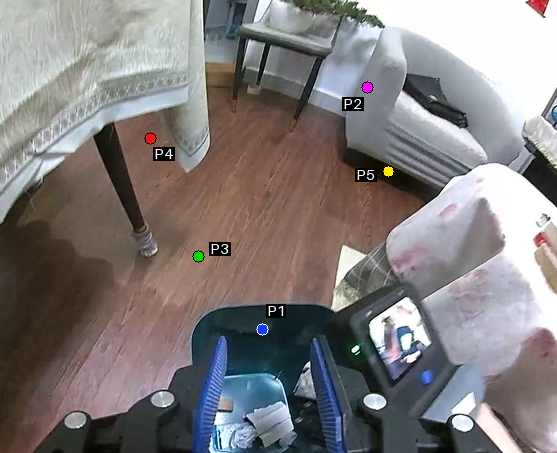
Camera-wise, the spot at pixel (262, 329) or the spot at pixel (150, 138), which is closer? spot at pixel (262, 329)
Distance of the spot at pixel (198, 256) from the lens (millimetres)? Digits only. 759
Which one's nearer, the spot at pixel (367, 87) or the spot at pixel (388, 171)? spot at pixel (367, 87)
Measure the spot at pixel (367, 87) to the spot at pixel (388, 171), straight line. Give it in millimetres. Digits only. 438
